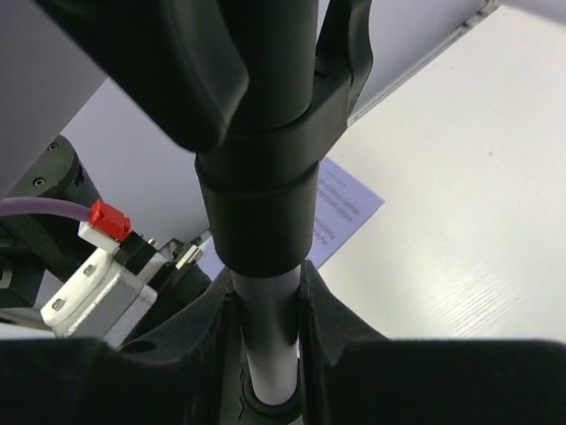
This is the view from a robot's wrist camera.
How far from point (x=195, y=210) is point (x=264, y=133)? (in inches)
29.7
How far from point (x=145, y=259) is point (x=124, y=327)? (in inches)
1.3
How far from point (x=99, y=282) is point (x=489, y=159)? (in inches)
20.5
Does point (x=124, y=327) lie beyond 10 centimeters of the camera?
yep
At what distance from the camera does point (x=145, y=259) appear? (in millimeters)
204
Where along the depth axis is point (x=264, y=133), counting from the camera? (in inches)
2.8
